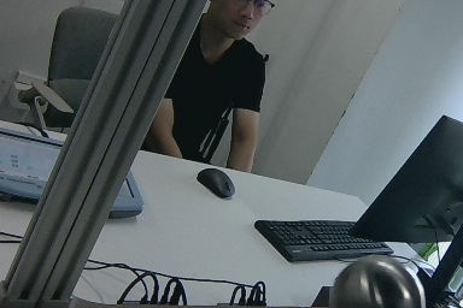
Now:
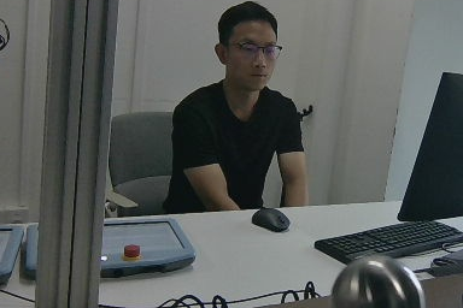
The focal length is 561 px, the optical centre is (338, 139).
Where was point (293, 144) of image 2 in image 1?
[252, 103]
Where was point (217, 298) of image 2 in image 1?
[174, 281]
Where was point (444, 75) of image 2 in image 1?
[443, 117]
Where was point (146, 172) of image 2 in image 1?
[87, 74]
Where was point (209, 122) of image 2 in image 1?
hidden
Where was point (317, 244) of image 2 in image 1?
[258, 225]
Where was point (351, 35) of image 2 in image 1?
[332, 3]
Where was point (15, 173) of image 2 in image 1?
out of view
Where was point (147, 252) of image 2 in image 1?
hidden
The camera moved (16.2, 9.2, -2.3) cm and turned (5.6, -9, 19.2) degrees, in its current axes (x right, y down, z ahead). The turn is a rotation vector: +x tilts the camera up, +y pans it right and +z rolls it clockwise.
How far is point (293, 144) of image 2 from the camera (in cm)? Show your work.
In image 1: (252, 103)
Lens distortion: small
With the camera's turn undone = (252, 103) rotated by (-5.6, 9, -19.2) degrees = (341, 172)
Disparity in x = 341 - 293 = 48 px
Pixels from centre = 341 - 338 = 3 px
Depth = (focal length * move right - pixels from centre * move ahead) / disparity = (561 * 16.2 - 3 * (-2.3)) / 48 = (9088.2 - (-6.9)) / 48 = 9095.1 / 48 = 189.5 cm
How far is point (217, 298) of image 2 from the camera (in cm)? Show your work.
In image 1: (174, 281)
Lens distortion: small
With the camera's turn undone = (174, 281) rotated by (-5.6, 9, -19.2) degrees = (325, 368)
Disparity in x = 325 - 217 = 108 px
Pixels from centre = 325 - 338 = -13 px
Depth = (focal length * move right - pixels from centre * move ahead) / disparity = (561 * 16.2 - (-13) * (-2.3)) / 108 = (9088.2 - 29.9) / 108 = 9058.3 / 108 = 83.9 cm
